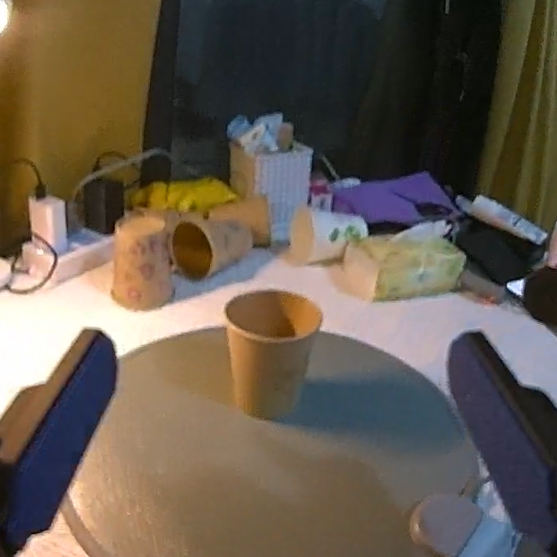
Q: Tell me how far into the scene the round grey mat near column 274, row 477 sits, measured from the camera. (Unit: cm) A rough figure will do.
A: Around 31 cm
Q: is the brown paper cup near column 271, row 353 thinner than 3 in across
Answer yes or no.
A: Yes
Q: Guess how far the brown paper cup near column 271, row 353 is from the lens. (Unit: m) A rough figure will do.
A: Around 0.33 m
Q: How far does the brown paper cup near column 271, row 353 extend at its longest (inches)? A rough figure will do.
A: Around 4 in
